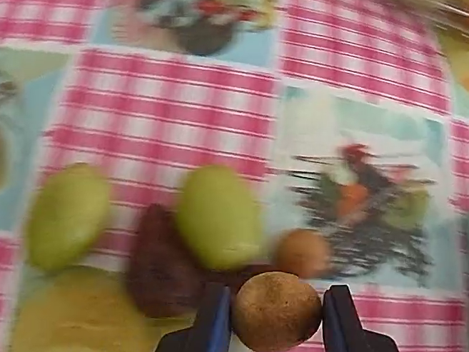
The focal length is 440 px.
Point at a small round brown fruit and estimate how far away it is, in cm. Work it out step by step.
Location: (301, 253)
Endpoints: (275, 253), (330, 253)
Size in pixels = 330 - 275 = 55 px
Real size ~ 2.7 cm
Distance from the camera = focal length * real size / size in pixels = 440 * 2.7 / 55 = 21.6 cm
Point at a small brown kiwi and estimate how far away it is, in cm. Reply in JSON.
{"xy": [278, 310], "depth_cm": 11.8}
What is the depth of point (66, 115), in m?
0.22
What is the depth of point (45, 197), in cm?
17.1
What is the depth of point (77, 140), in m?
0.22
